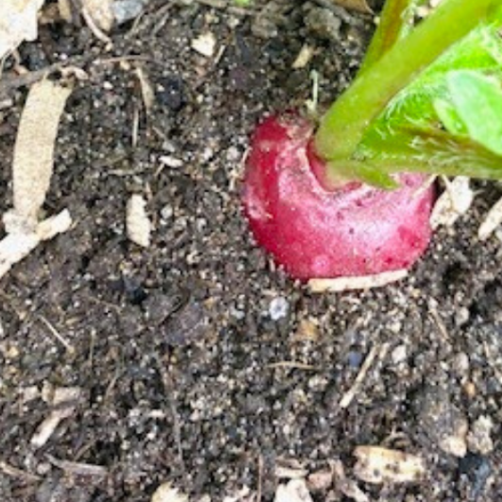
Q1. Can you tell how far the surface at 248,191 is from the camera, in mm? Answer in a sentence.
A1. It's about 316 millimetres away.

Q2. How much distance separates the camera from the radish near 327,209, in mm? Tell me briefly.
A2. 312 millimetres from the camera.

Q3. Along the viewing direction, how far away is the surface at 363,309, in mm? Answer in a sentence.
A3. It's roughly 315 millimetres from the lens.

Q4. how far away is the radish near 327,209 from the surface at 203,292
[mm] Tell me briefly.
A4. Best guess: 23 millimetres.

